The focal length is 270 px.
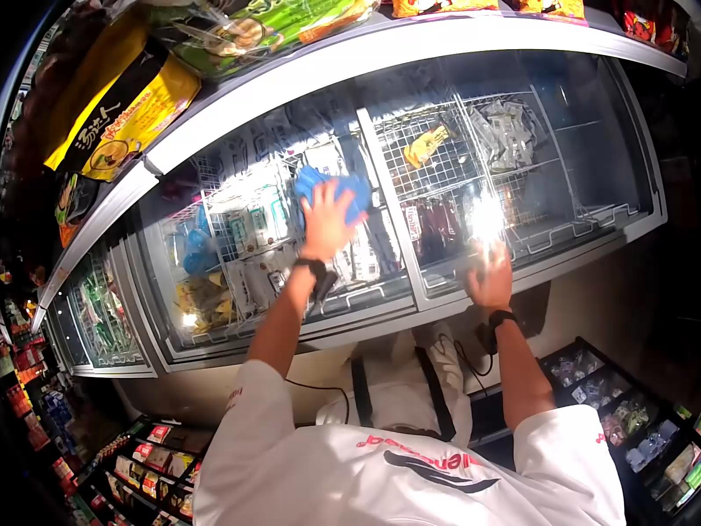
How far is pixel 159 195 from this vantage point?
849 millimetres

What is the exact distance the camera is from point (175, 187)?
0.898 m

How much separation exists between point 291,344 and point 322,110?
641 mm

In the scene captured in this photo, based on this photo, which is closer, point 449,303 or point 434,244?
point 449,303

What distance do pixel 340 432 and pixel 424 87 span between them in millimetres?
934

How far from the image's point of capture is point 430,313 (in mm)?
571

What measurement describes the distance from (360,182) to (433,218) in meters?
0.344

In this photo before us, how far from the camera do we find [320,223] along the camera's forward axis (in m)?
0.517

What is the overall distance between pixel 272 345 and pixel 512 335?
15.65 inches

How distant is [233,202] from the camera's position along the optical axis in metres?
0.787

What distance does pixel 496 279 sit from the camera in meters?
0.506

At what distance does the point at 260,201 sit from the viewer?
2.750 ft

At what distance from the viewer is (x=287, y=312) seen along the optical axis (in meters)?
0.397

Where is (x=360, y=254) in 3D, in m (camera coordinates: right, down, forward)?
(0.029, -0.024, 0.738)

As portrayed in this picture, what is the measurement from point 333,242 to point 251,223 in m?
0.494

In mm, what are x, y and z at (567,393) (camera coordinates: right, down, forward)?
(1122, 706, 947)

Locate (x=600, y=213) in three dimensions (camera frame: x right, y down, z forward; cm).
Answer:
(76.5, -15.1, 54.9)

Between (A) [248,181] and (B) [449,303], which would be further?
(A) [248,181]

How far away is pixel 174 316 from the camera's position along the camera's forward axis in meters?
0.806

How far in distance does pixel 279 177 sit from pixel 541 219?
0.929m
